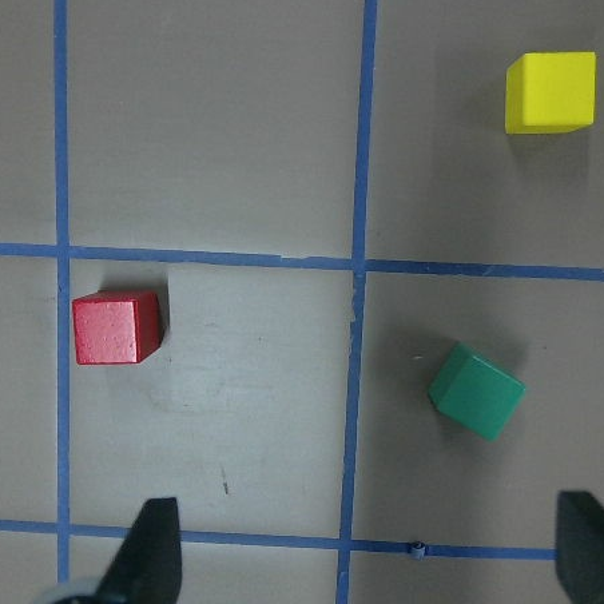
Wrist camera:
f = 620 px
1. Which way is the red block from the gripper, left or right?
Compared with the jaws, the red block is off to the left.
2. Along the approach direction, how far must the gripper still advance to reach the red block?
In the gripper's forward direction, the gap from the tips to the red block measures 29.3 centimetres.
